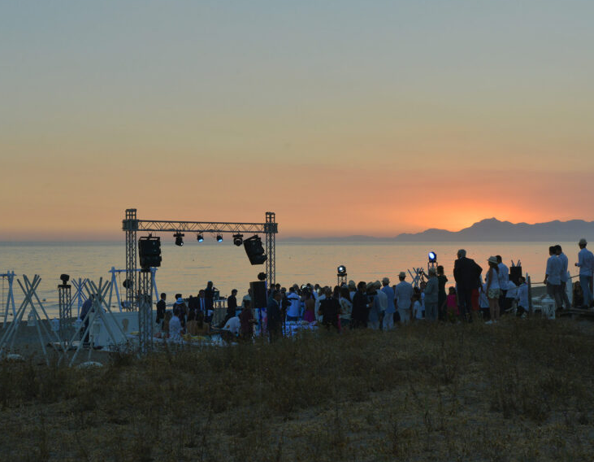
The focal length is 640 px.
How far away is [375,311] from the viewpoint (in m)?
16.4

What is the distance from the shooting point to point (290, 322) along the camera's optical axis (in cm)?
1945

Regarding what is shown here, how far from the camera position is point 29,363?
11265 mm

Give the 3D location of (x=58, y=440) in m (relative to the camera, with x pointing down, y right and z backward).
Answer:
(2.45, -2.79, -7.60)

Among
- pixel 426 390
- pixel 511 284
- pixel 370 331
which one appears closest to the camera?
pixel 426 390

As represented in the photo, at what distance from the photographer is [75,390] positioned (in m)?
9.94

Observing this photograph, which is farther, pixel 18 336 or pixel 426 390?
pixel 18 336

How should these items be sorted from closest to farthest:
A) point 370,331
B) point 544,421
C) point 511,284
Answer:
point 544,421, point 370,331, point 511,284

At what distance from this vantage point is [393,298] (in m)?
17.5

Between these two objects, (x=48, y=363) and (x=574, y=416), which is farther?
(x=48, y=363)

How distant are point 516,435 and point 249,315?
31.8ft

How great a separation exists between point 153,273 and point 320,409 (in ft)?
53.7

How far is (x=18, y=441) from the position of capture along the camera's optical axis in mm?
7666

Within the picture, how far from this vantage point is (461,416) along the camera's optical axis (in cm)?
793

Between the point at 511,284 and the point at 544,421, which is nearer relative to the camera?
the point at 544,421

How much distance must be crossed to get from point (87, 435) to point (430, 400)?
4459 millimetres

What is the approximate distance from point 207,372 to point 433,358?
12.9 feet

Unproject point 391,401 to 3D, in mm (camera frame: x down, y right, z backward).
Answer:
(2352, 1302, -8766)

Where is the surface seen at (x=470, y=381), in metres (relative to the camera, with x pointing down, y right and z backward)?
(2.32, 2.66, -9.70)

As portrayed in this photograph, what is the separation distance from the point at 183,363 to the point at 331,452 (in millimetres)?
5490

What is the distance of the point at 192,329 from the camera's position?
777 inches

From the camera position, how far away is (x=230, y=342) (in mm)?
13913

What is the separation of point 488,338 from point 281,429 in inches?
249
